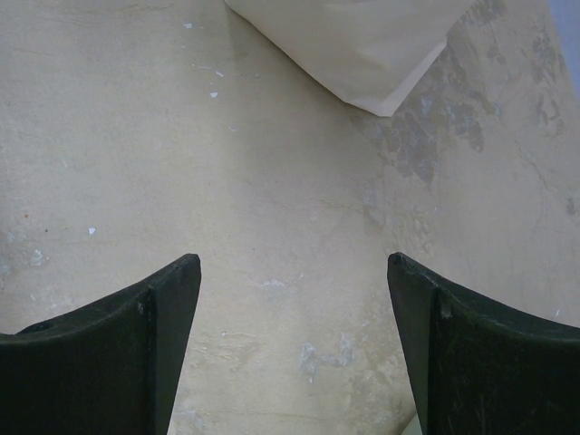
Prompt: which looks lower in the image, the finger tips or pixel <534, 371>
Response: In the image, pixel <534, 371> appears lower than the finger tips.

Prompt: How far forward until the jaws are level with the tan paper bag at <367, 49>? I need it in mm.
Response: It's 209 mm.

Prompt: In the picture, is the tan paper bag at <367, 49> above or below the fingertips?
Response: The tan paper bag at <367, 49> appears above the fingertips in the picture.

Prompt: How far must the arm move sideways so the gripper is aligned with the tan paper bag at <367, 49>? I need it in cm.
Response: About 6.0 cm right, I think.

